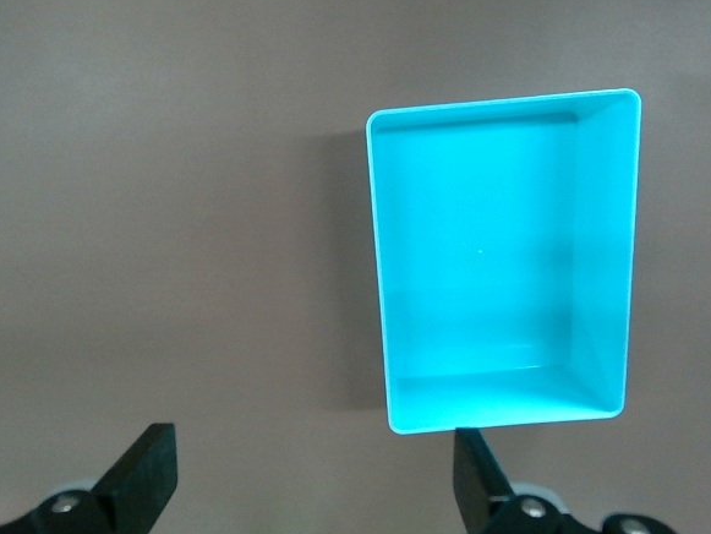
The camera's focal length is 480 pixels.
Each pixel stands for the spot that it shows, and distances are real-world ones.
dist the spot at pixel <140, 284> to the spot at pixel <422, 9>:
17.3 inches
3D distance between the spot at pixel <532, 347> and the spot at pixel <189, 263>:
16.7 inches
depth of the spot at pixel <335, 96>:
19.9 inches
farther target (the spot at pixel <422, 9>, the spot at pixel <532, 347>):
the spot at pixel <532, 347>
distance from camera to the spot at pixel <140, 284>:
21.9 inches
